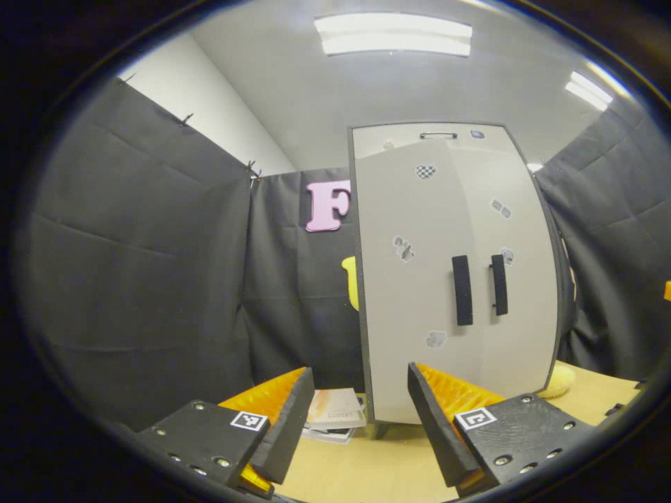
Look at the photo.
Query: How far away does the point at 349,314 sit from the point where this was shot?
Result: about 1013 millimeters
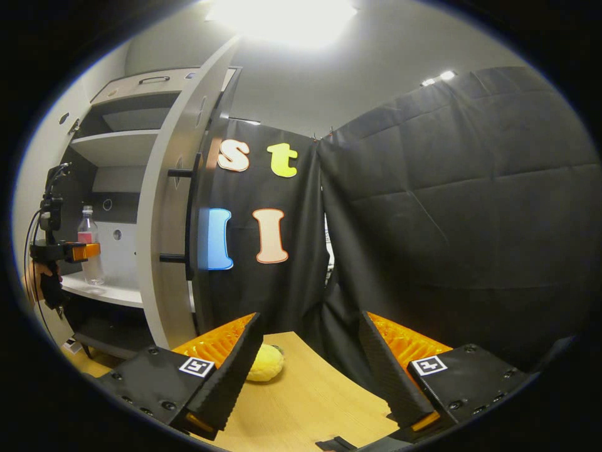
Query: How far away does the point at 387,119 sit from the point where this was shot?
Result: about 758 millimeters
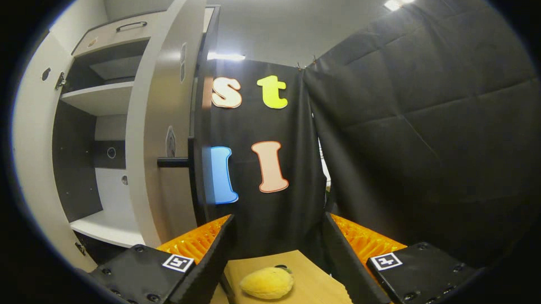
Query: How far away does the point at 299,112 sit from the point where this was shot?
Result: about 1066 millimeters
